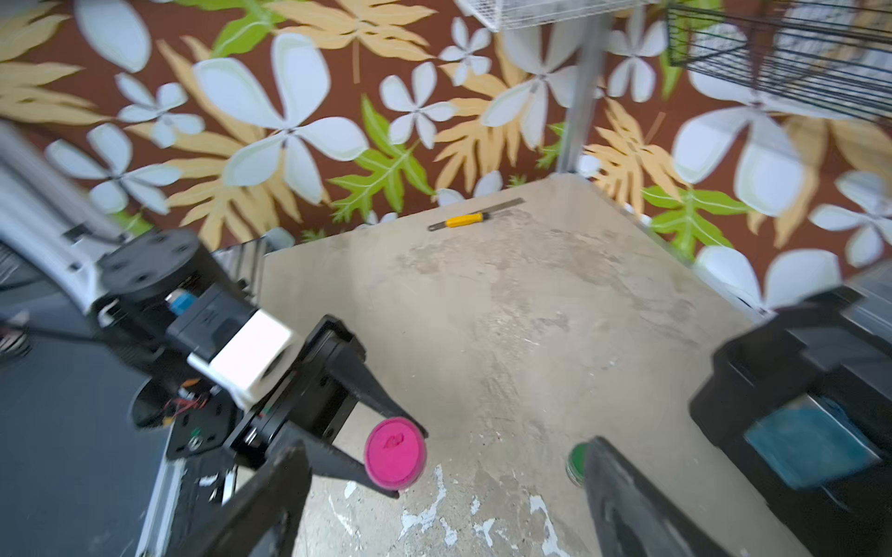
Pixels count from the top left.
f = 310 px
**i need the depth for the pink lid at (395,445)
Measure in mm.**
173 millimeters or so.

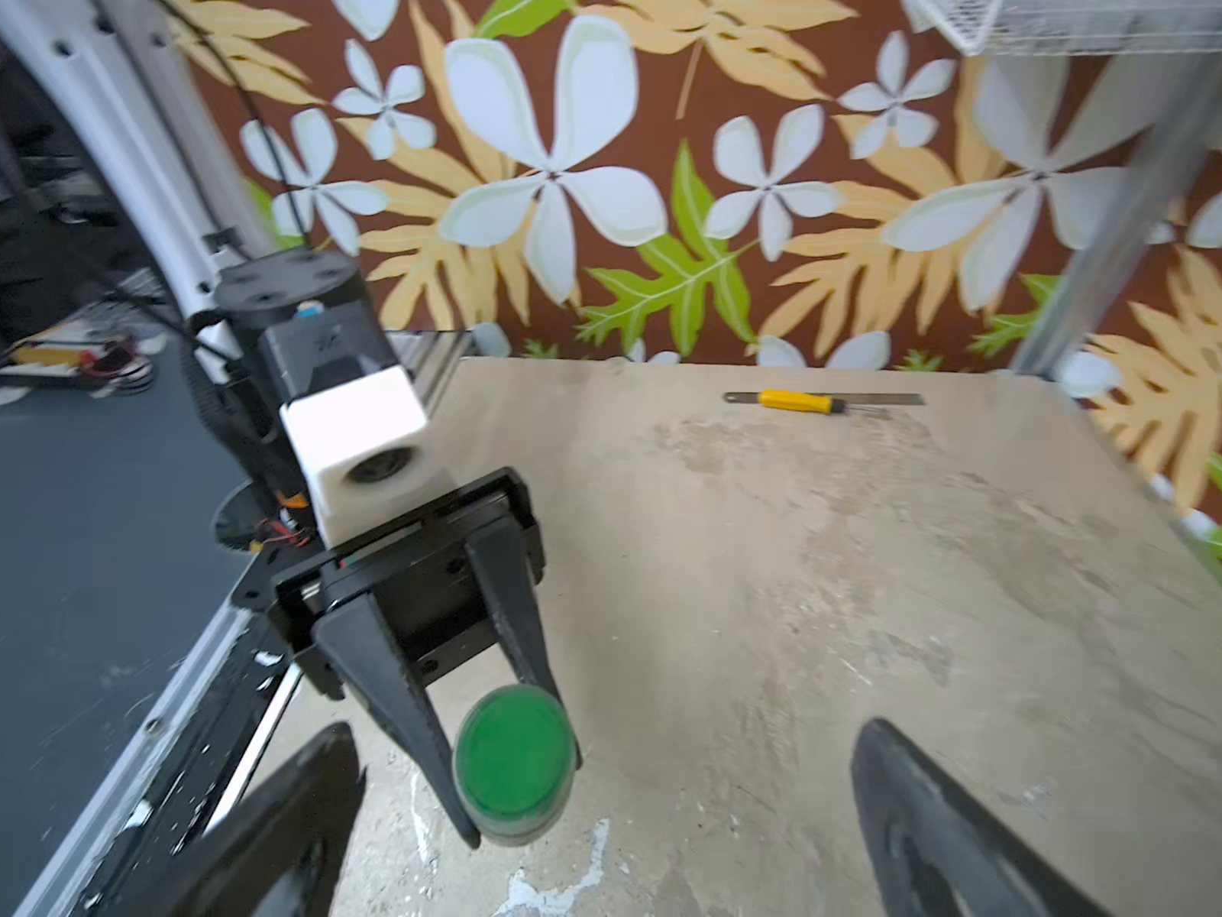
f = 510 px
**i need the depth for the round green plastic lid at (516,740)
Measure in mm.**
141 millimeters or so.

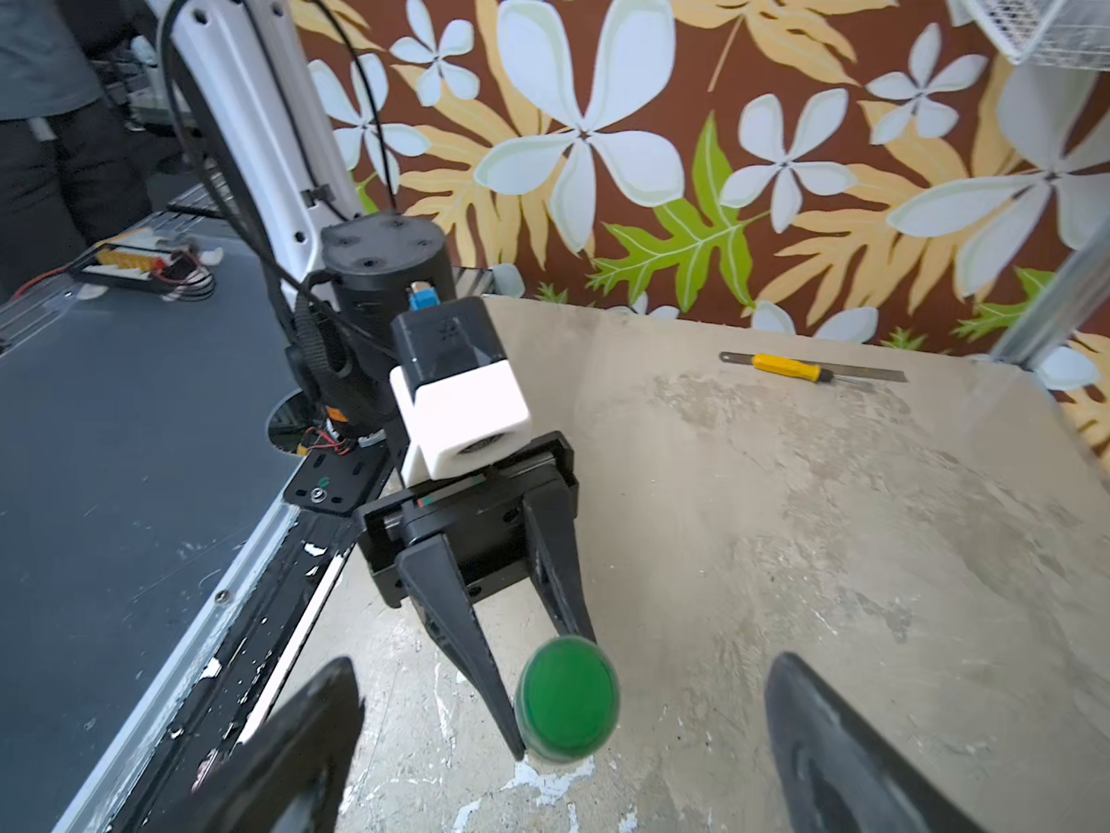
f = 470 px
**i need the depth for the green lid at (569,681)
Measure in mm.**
153 millimeters or so.

